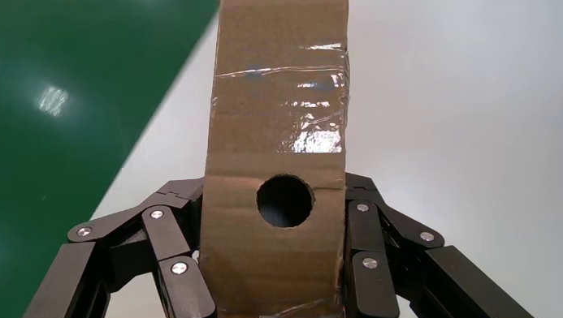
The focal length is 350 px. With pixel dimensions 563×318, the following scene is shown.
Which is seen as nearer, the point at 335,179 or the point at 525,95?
the point at 335,179

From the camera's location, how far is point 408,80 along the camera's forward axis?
42.9cm

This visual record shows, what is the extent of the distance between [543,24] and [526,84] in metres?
0.084

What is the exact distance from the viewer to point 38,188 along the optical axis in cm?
40.1

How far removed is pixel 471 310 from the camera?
0.089 metres

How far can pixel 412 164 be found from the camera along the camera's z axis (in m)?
0.403

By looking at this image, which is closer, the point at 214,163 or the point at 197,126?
the point at 214,163

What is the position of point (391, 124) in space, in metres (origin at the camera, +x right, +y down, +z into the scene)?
(0.126, -0.040, 0.416)

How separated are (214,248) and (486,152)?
0.379 metres

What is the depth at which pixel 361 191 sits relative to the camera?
140 mm

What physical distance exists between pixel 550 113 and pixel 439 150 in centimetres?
13.1

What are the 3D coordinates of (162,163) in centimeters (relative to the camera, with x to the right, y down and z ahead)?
(-14.1, 0.5, 40.9)

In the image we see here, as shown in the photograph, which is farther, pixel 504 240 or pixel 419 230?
pixel 504 240

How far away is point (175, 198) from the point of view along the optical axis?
0.130m

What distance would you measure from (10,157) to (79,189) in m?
0.098

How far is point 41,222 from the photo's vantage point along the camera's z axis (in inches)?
15.47

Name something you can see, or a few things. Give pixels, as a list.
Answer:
- box (279,114)

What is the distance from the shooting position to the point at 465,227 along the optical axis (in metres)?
0.384
